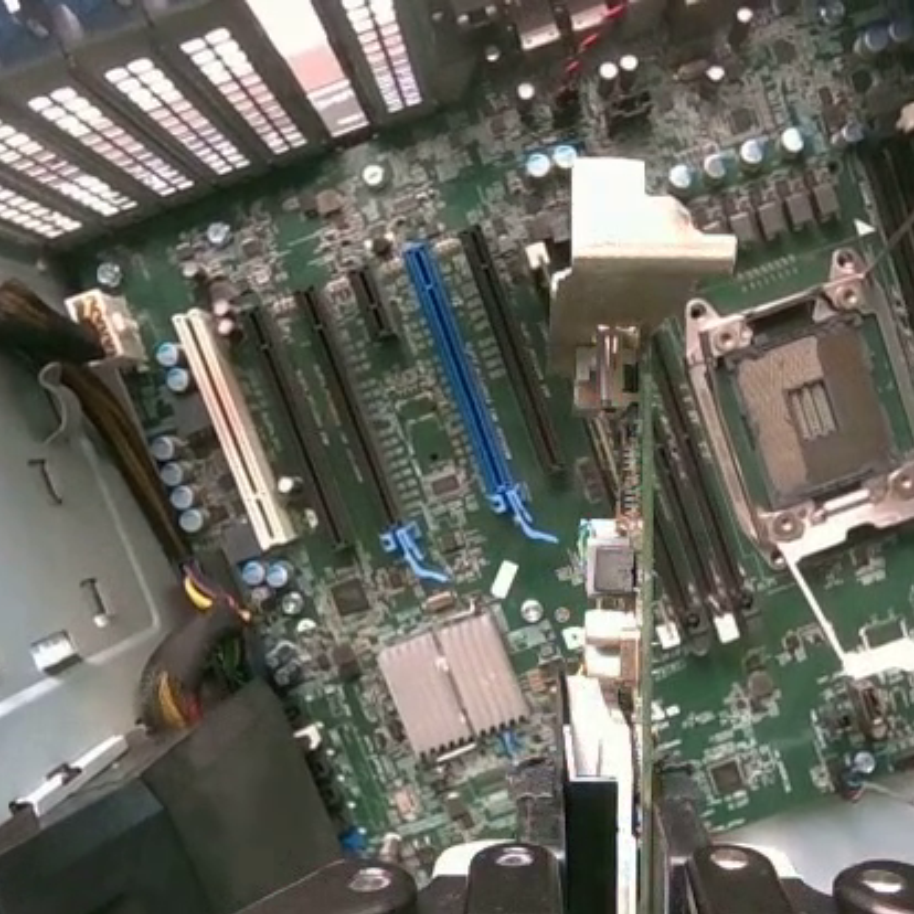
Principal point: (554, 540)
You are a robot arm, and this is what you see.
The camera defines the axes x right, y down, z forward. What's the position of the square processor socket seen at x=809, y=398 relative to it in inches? (3.7, -2.0, 12.5)
